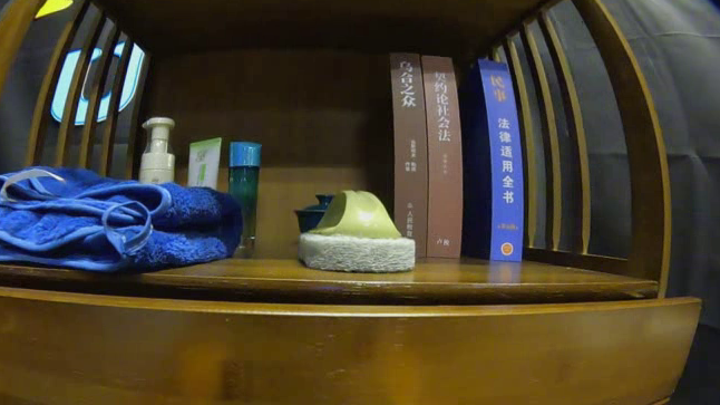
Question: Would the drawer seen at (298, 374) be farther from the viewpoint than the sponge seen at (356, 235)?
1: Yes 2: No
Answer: 2: No

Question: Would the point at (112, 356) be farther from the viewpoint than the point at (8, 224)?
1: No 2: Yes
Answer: 1: No

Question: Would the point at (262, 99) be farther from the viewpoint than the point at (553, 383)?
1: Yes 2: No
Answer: 1: Yes

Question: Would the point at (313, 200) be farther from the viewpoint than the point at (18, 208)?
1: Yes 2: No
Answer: 1: Yes

